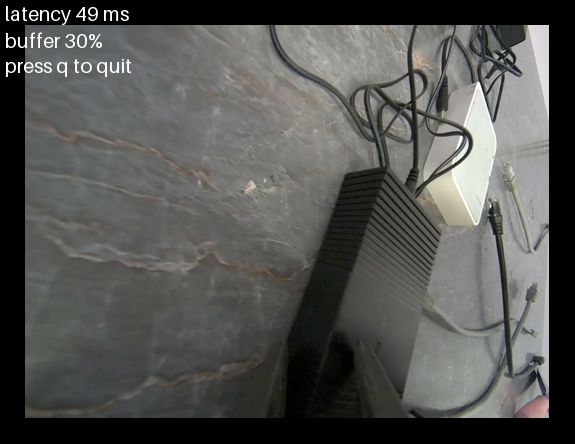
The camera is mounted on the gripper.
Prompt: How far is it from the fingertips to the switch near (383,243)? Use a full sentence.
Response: From the fingertips, the distance to the switch near (383,243) comes to 58 mm.

